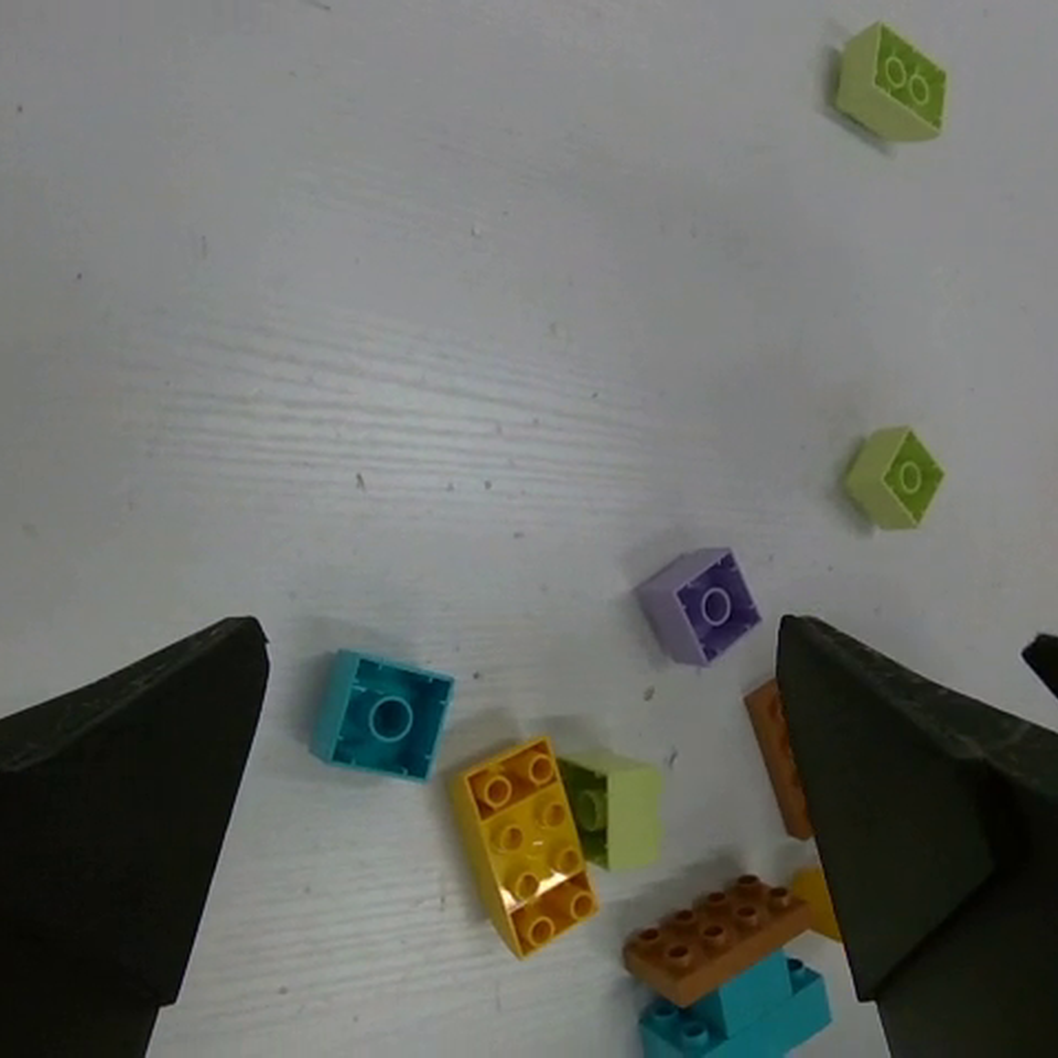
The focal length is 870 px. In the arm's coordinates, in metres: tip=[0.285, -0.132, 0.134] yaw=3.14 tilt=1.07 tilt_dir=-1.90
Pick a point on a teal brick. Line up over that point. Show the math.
Teal brick: at (382, 715)
Going straight down, the gripper lands at: (320, 631)
Offset right in the image ≈ 0.015 m
Offset up in the image ≈ -0.024 m
Image right, in the arm's axes = (cos(yaw), sin(yaw)) = (cos(3.14), sin(3.14)) = (-1.000, 0.002)
Image up, in the arm's axes = (-sin(yaw), cos(yaw)) = (-0.002, -1.000)
Move = offset right * image right + offset up * image up = 0.015 * (-1.000, 0.002) + (-0.024) * (-0.002, -1.000) = (-0.015, 0.024) m
New position = tip + move = (0.285, -0.132) + (-0.015, 0.024) = (0.270, -0.108) m
Length of the move = sqrt((-0.015)^2 + 0.024^2) = 0.028 m
Lined up already (within 0.02 m)? 0.028 >= 0.02, so no
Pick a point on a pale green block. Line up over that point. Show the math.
Pale green block: at (609, 807)
Going straight down, the gripper lands at: (320, 631)
Offset right in the image ≈ 0.085 m
Offset up in the image ≈ -0.056 m
Image right, in the arm's axes = (cos(yaw), sin(yaw)) = (cos(3.14), sin(3.14)) = (-1.000, 0.002)
Image up, in the arm's axes = (-sin(yaw), cos(yaw)) = (-0.002, -1.000)
Move = offset right * image right + offset up * image up = 0.085 * (-1.000, 0.002) + (-0.056) * (-0.002, -1.000) = (-0.085, 0.056) m
New position = tip + move = (0.285, -0.132) + (-0.085, 0.056) = (0.200, -0.076) m
Length of the move = sqrt((-0.085)^2 + 0.056^2) = 0.102 m
Lined up already (within 0.02 m)? 0.102 >= 0.02, so no
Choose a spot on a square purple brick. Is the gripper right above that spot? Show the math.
Square purple brick: at (697, 605)
Going straight down, the gripper lands at: (320, 631)
Offset right in the image ≈ 0.128 m
Offset up in the image ≈ 0.008 m
Image right, in the arm's axes = (cos(yaw), sin(yaw)) = (cos(3.14), sin(3.14)) = (-1.000, 0.002)
Image up, in the arm's axes = (-sin(yaw), cos(yaw)) = (-0.002, -1.000)
Move = offset right * image right + offset up * image up = 0.128 * (-1.000, 0.002) + 0.008 * (-0.002, -1.000) = (-0.128, -0.008) m
New position = tip + move = (0.285, -0.132) + (-0.128, -0.008) = (0.157, -0.140) m
Length of the move = sqrt((-0.128)^2 + (-0.008)^2) = 0.128 m
Lined up (within 0.02 m)? 0.128 >= 0.02, so no
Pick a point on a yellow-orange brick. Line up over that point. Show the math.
Yellow-orange brick: at (527, 845)
Going straight down, the gripper lands at: (320, 631)
Offset right in the image ≈ 0.062 m
Offset up in the image ≈ -0.067 m
Image right, in the arm's axes = (cos(yaw), sin(yaw)) = (cos(3.14), sin(3.14)) = (-1.000, 0.002)
Image up, in the arm's axes = (-sin(yaw), cos(yaw)) = (-0.002, -1.000)
Move = offset right * image right + offset up * image up = 0.062 * (-1.000, 0.002) + (-0.067) * (-0.002, -1.000) = (-0.062, 0.067) m
New position = tip + move = (0.285, -0.132) + (-0.062, 0.067) = (0.223, -0.065) m
Length of the move = sqrt((-0.062)^2 + 0.067^2) = 0.091 m
Lined up already (within 0.02 m)? 0.091 >= 0.02, so no
